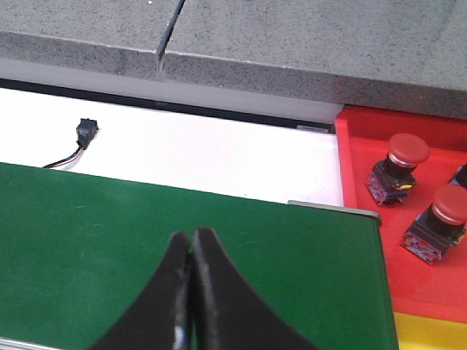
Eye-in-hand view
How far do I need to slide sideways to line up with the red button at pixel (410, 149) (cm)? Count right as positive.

20.6

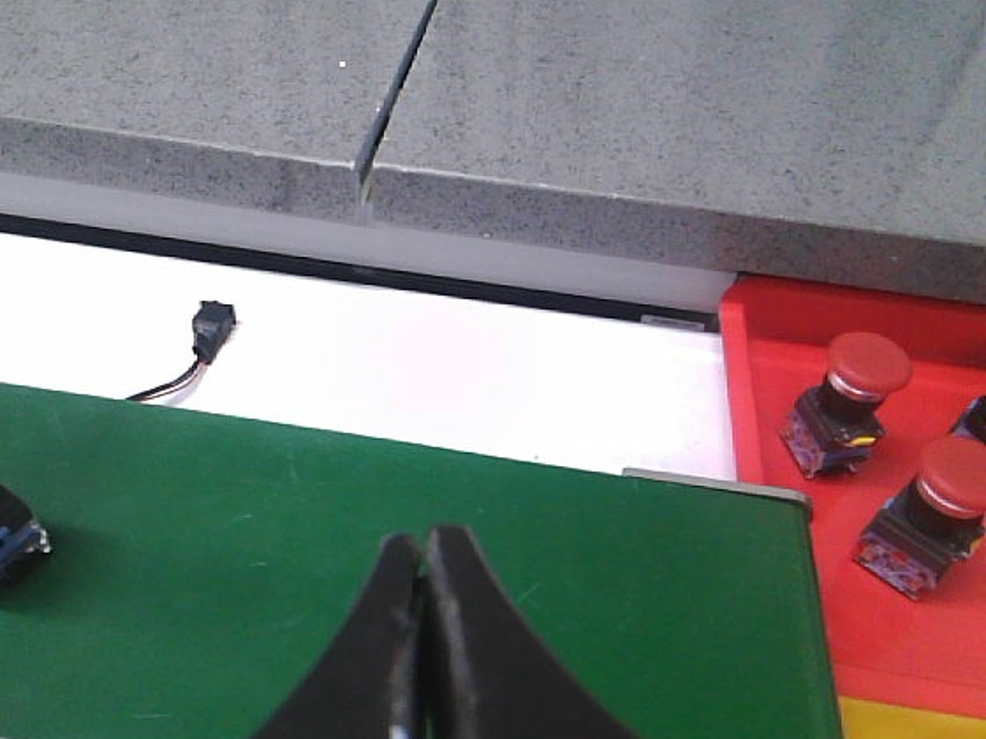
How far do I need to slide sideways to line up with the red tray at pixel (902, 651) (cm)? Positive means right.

21.1

